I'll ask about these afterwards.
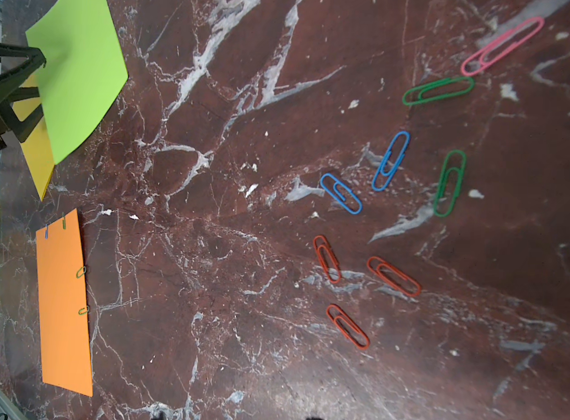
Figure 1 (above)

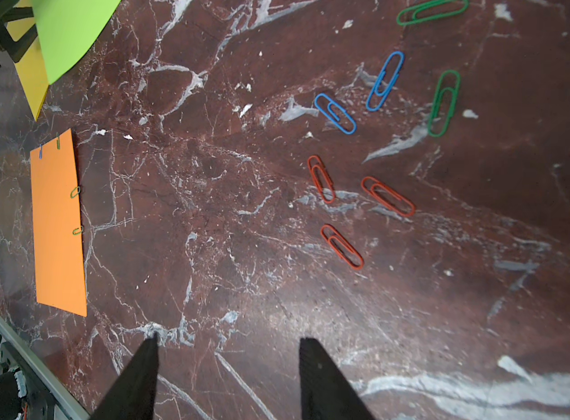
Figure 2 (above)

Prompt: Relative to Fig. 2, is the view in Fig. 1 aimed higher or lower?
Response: higher

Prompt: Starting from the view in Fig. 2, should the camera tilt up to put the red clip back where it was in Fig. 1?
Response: yes

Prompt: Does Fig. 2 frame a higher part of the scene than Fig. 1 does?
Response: no

